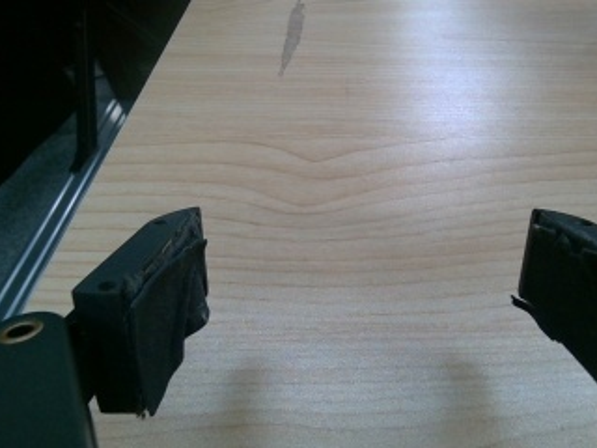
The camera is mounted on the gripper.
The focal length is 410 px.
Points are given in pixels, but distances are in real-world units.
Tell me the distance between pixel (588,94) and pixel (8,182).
Around 1.387 m.

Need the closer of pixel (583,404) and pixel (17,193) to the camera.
Pretty sure it's pixel (583,404).

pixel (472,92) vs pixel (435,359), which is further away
Probably pixel (472,92).

